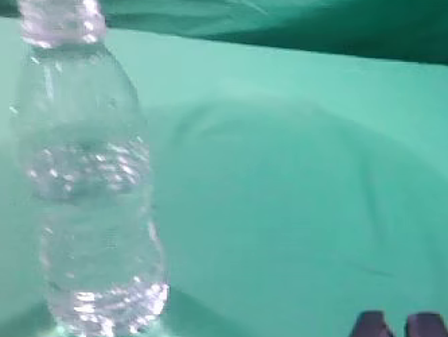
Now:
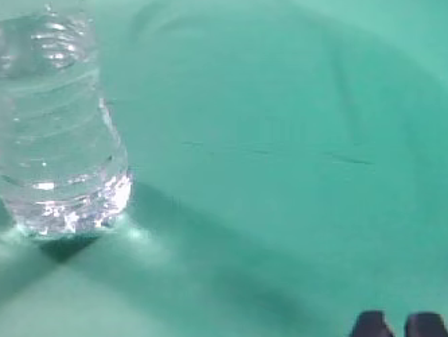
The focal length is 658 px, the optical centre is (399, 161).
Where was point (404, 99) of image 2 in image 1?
[426, 211]
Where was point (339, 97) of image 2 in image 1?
[365, 207]
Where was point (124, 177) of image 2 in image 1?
[161, 287]
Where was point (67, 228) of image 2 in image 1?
[104, 333]
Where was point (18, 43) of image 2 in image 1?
[80, 164]
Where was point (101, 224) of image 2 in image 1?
[136, 330]
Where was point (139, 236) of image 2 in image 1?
out of view
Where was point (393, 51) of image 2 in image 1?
[418, 162]
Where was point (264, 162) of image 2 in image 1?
[291, 271]
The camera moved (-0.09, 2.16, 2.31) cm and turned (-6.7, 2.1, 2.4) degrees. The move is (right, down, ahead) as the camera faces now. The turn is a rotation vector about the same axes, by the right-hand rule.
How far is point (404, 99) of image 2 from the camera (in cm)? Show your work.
Match in image 1: (426, 211)
Lens distortion: small
Corrected for the turn = (426, 211) rotated by (6.7, -2.1, -2.4) degrees = (402, 133)
Shift in y = 133 - 99 = 34 px
Pixels from centre = 133 - 161 = -28 px
Depth = (focal length * move down - pixels from centre * move ahead) / shift = (658 * 2.16 - (-28) * 2.31) / 34 = (1421.28 - (-64.68)) / 34 = 1485.96 / 34 = 43.7 cm
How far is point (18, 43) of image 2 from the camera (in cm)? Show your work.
Match in image 1: (80, 164)
Lens distortion: small
Corrected for the turn = (80, 164) rotated by (6.7, -2.1, -2.4) degrees = (47, 100)
Shift in y = 100 - 43 = 57 px
Pixels from centre = 100 - 161 = -61 px
Depth = (focal length * move down - pixels from centre * move ahead) / shift = (658 * 2.16 - (-61) * 2.31) / 57 = (1421.28 - (-140.91)) / 57 = 1562.19 / 57 = 27.4 cm
